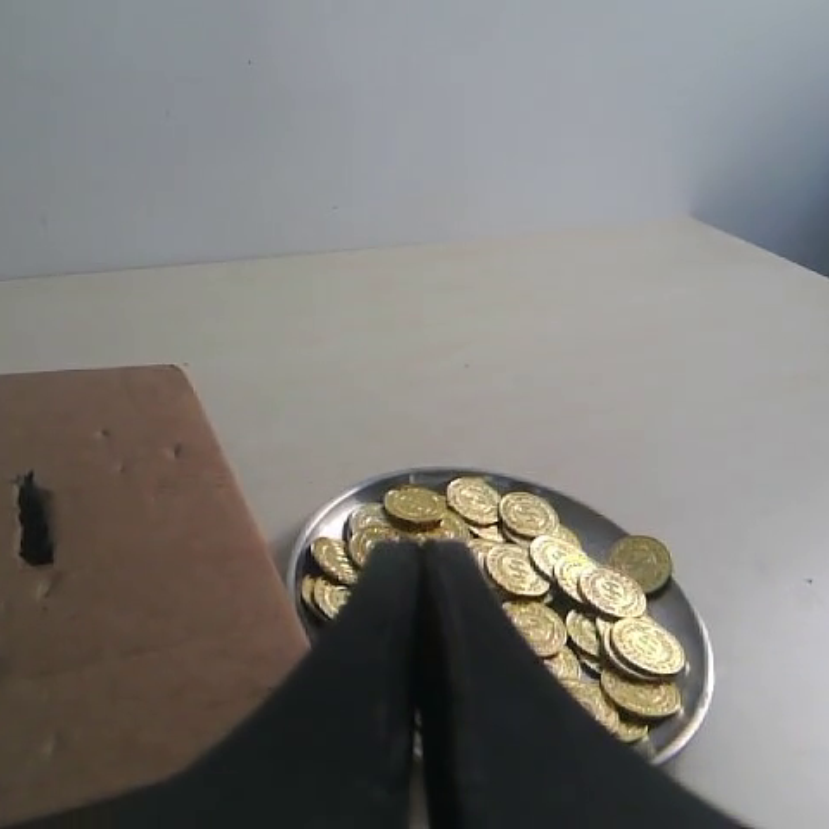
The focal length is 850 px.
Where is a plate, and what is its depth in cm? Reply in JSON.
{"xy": [598, 531], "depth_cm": 47.9}
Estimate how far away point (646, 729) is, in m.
0.37
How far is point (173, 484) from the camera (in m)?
0.29
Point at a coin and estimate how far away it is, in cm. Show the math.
Position in the image: (639, 556)
Endpoints: (616, 540), (668, 578)
Span in the image = √((668 − 616)² + (578 − 540)²) = 64 px
Real span ≈ 3.4 cm
Distance = focal length × real span ÷ span in the image = 850 × 3.4 ÷ 64 = 45.2 cm
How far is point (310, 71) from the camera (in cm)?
70.1
